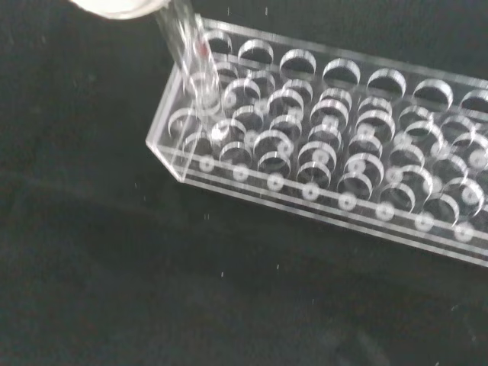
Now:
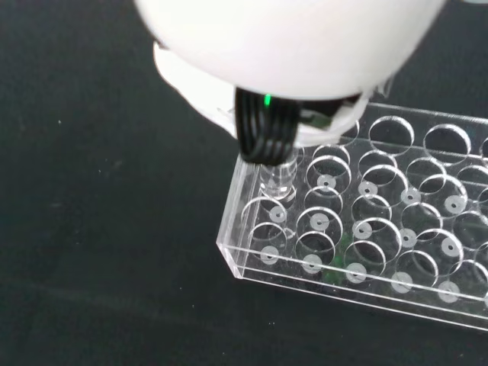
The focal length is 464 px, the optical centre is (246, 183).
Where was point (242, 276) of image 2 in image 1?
[183, 180]
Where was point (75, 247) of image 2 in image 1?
[51, 146]
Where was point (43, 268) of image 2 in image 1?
[24, 160]
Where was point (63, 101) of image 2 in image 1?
[47, 20]
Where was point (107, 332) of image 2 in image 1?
[73, 214]
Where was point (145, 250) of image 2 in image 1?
[108, 153]
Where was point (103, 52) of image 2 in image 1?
out of view
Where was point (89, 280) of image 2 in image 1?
[61, 174]
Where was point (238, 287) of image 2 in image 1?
[181, 187]
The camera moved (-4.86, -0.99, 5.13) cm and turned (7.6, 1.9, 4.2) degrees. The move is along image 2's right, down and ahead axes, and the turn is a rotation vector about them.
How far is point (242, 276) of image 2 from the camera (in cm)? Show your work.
Match in image 1: (183, 180)
Lens distortion: small
Without the rotation = (183, 180) rotated by (-7.6, -1.9, -4.2) degrees = (169, 247)
Parallax in x = 169 - 242 = -73 px
Pixels from centre = 169 - 246 = -77 px
Depth = (focal length * move right - pixels from centre * move ahead) / parallax = (464 * (-4.86) - (-77) * 5.13) / (-73) = (-2255.04 - (-395.01)) / (-73) = -1860.03 / (-73) = 25.5 cm
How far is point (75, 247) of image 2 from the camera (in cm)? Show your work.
Match in image 1: (51, 146)
Lens distortion: small
Without the rotation = (51, 146) rotated by (-7.6, -1.9, -4.2) degrees = (33, 223)
Parallax in x = 33 - 75 = -42 px
Pixels from centre = 33 - 246 = -213 px
Depth = (focal length * move right - pixels from centre * move ahead) / parallax = (464 * (-4.86) - (-213) * 5.13) / (-42) = (-2255.04 - (-1092.69)) / (-42) = -1162.35 / (-42) = 27.7 cm
